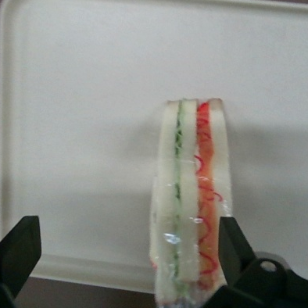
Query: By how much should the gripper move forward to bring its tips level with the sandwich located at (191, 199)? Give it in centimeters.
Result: 3.7 cm forward.
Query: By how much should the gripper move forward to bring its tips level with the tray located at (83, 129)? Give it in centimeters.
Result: 11.5 cm forward.
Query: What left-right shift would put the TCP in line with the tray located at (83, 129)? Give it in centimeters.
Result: 5.1 cm left, more or less.
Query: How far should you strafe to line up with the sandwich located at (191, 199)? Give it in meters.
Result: 0.037 m right.
